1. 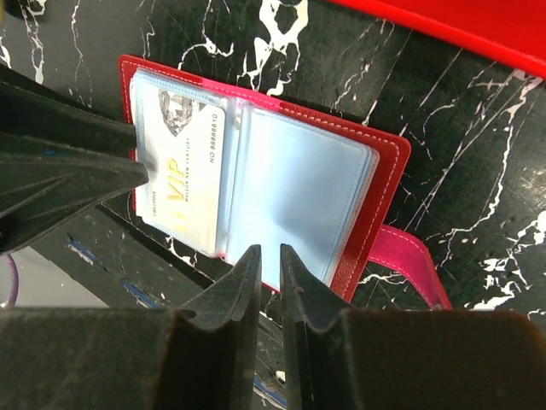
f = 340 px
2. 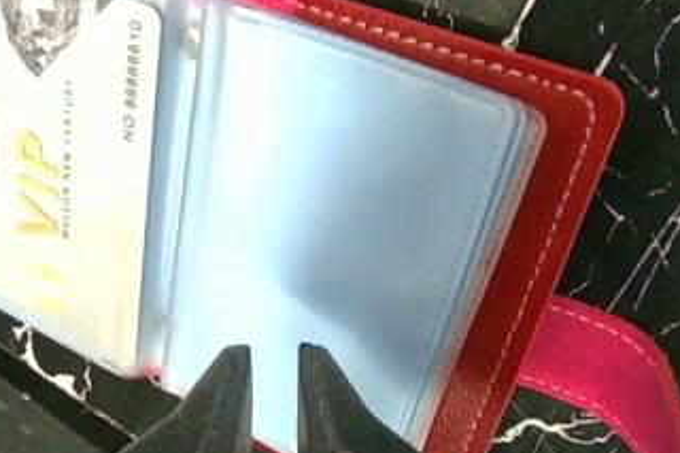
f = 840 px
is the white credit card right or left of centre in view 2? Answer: Left.
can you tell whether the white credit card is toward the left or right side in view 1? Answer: Left.
